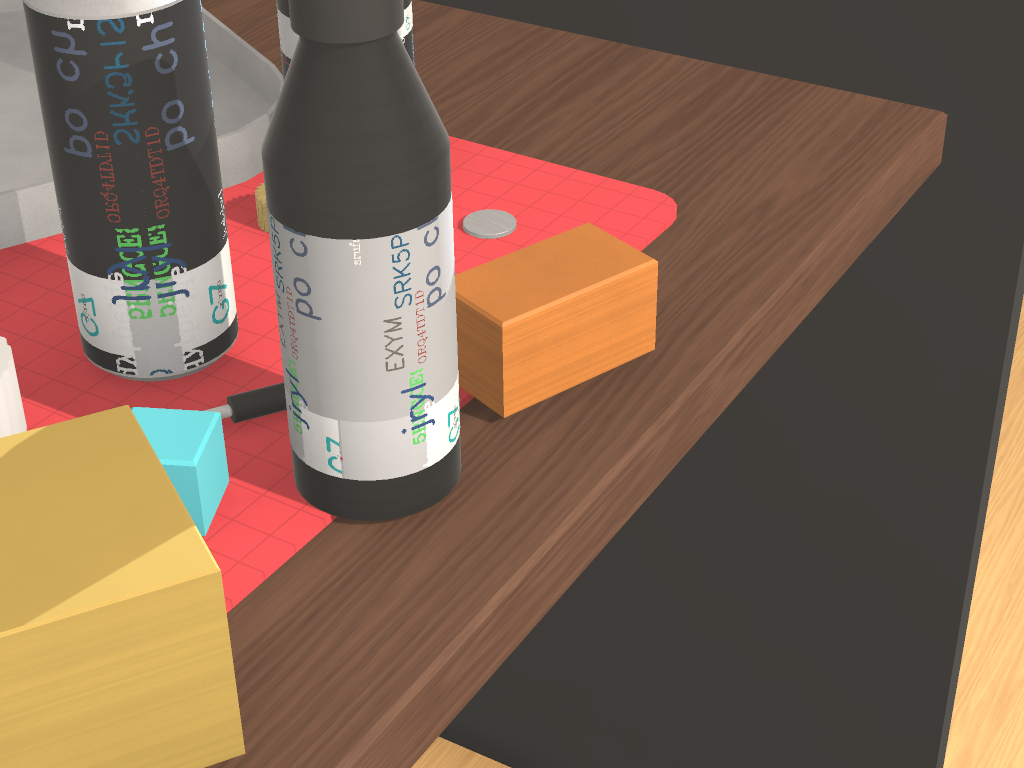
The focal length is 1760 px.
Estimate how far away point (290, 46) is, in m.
0.686
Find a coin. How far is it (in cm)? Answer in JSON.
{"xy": [489, 224], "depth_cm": 67.4}
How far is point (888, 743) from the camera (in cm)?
115.6
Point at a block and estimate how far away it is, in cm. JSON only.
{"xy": [553, 317], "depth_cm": 56.0}
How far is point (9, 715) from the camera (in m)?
0.403
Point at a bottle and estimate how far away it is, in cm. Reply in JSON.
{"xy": [363, 266], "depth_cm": 47.5}
